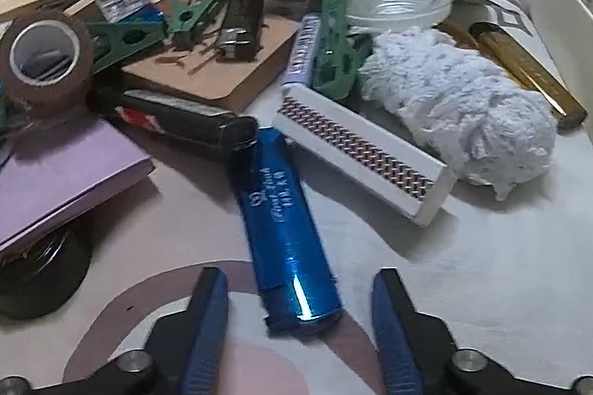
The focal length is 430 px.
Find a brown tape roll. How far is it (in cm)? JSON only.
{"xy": [44, 57], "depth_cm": 14.6}
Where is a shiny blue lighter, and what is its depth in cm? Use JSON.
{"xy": [295, 280], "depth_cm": 11.9}
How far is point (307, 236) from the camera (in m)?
0.13
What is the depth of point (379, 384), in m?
0.10
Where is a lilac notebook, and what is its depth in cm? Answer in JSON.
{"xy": [62, 170], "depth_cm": 13.7}
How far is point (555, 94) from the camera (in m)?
0.17
